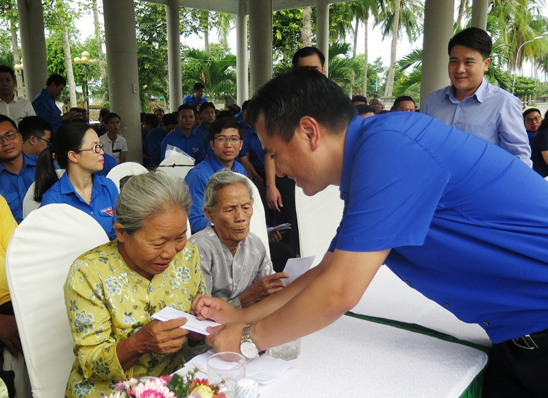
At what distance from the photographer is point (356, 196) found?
3.60 feet

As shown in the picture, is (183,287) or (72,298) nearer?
(72,298)

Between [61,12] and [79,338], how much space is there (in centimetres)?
1632

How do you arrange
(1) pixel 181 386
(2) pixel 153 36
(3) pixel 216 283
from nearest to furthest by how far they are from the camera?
(1) pixel 181 386
(3) pixel 216 283
(2) pixel 153 36

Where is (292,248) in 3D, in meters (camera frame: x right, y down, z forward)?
(0.15, 0.40, 4.00)

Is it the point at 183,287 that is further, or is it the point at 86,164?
the point at 86,164

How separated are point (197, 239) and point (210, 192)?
0.84 ft

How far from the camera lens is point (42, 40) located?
31.7ft

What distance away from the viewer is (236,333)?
1.33m

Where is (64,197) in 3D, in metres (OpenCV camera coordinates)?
(-1.20, -0.01, 2.83)

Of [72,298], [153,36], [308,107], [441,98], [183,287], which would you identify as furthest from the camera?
[153,36]

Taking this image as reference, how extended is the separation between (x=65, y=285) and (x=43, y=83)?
9.52 meters

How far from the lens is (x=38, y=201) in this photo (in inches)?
112

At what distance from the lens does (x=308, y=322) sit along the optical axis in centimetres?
117

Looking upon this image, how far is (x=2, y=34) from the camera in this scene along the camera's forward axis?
24391 mm

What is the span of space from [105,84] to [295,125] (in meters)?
24.7

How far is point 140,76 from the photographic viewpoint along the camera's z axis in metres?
19.9

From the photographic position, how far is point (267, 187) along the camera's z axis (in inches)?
171

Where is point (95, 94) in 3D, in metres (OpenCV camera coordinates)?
(-9.74, -5.68, 26.98)

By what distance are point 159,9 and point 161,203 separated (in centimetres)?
2036

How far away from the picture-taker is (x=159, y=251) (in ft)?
5.09

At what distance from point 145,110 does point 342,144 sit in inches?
728

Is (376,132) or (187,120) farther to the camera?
(187,120)
